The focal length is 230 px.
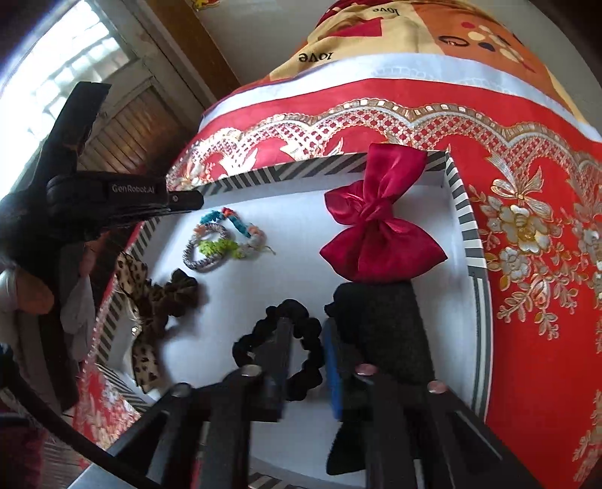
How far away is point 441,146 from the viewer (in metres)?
0.166

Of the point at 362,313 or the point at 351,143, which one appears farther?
the point at 351,143

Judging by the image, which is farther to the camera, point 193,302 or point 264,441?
point 193,302

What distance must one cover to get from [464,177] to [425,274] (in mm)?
105

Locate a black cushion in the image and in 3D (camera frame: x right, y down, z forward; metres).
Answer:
[380,324], at (0.037, 0.027, 0.105)

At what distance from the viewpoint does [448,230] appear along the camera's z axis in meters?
0.141

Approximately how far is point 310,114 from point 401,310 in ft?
0.777

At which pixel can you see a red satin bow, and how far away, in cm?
(376,226), 13.2 cm

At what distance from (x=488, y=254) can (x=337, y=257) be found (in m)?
0.111

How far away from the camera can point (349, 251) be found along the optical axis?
0.131 m

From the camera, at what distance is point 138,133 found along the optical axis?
0.381 metres

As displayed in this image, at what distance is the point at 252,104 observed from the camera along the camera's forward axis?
0.279m

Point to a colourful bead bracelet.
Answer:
(241, 226)

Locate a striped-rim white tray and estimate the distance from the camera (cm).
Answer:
(301,171), 18.8 cm

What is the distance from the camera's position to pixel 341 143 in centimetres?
20.6

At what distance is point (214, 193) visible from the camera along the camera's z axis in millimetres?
232

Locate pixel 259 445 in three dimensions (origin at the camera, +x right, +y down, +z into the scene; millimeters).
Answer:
(-29, 118, 118)

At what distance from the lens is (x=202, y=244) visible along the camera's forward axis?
224 millimetres

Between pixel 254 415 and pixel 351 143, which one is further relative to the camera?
pixel 351 143

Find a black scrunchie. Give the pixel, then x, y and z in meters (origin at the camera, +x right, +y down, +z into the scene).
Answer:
[312, 361], at (0.005, 0.052, 0.120)

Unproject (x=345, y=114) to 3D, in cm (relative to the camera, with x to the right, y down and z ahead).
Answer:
(4.5, -16.2, 20.6)

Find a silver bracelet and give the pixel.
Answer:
(201, 263)

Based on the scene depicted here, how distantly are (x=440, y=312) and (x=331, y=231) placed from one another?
99 millimetres
